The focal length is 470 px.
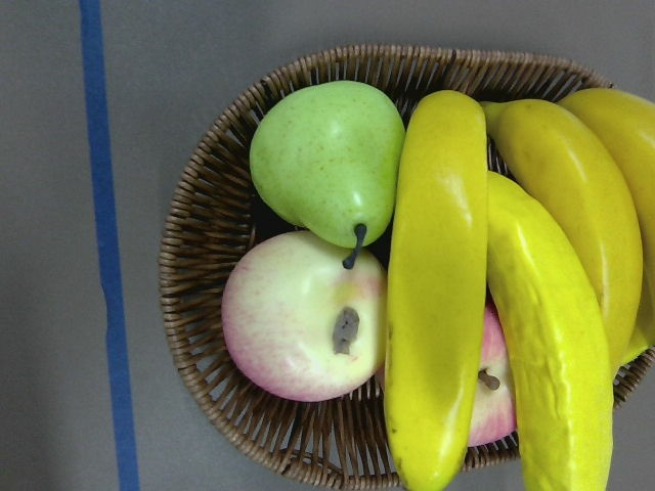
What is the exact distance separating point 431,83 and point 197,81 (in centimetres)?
12.8

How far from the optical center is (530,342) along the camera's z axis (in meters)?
0.204

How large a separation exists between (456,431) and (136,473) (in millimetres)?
179

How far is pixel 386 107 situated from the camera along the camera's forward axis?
0.687 ft

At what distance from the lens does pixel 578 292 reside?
0.636 ft

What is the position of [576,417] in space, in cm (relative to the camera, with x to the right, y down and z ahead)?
(10.5, 7.3, 19.8)

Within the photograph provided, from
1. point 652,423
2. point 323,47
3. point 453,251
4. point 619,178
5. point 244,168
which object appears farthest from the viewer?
point 652,423

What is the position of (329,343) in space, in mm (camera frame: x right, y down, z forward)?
(1, 42, 198)

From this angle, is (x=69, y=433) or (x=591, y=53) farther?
(x=591, y=53)

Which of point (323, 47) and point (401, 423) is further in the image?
point (323, 47)

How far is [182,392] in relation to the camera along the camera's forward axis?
0.261m

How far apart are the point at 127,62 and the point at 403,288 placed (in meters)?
0.183

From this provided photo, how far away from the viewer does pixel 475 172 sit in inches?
7.27

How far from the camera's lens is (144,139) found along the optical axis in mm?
248

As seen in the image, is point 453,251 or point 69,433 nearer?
point 453,251

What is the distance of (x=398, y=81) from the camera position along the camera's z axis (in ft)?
0.841

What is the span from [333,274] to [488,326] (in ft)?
0.261

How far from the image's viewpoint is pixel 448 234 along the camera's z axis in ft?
0.585

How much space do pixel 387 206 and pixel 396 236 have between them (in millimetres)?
13

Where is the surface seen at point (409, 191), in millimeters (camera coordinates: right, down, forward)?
(32, -20, 185)

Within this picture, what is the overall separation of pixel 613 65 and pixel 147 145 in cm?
31.8

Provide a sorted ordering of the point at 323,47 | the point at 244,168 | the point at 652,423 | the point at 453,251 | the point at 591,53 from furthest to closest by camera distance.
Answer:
the point at 652,423
the point at 591,53
the point at 323,47
the point at 244,168
the point at 453,251

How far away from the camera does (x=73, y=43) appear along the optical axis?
9.30 inches
